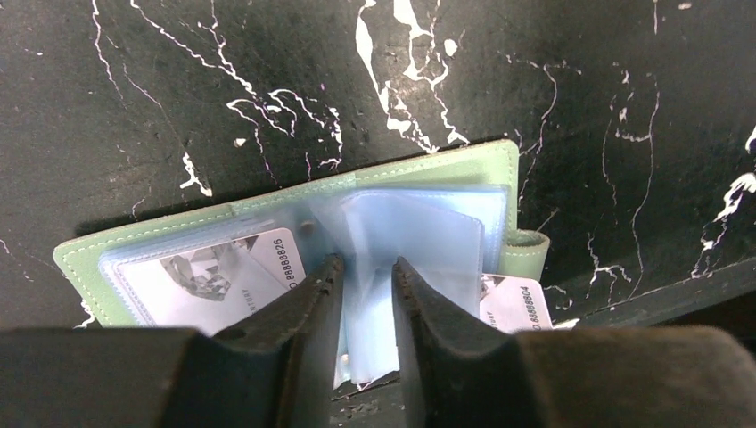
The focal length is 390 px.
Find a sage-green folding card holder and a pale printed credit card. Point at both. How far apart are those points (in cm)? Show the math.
Sage-green folding card holder: at (481, 164), depth ≈ 13.8 cm
Pale printed credit card: at (198, 289), depth ≈ 13.2 cm
Difference in the image plane ≈ 10.8 cm
Depth difference = 13.8 - 13.2 = 0.6 cm
Straight-line distance = sqrt(difference in the image plane^2 + depth difference^2) = sqrt(10.8^2 + 0.6^2) = 10.8 cm
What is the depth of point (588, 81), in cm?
13.2
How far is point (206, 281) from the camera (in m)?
0.131
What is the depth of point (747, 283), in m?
0.205
